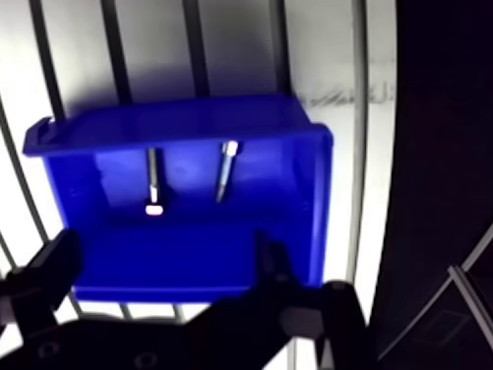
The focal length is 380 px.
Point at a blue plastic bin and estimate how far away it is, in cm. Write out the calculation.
Location: (175, 257)
Endpoints: (174, 103), (192, 301)
Span in pixels = sqrt((192 - 174)**2 + (301 - 103)**2) = 199 px
Actual span ~ 11.7 cm
Distance from the camera = focal length * actual span / span in pixels = 380 * 11.7 / 199 = 22.3 cm
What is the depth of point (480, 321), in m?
1.26
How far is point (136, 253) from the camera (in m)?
0.24
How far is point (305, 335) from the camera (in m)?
0.12
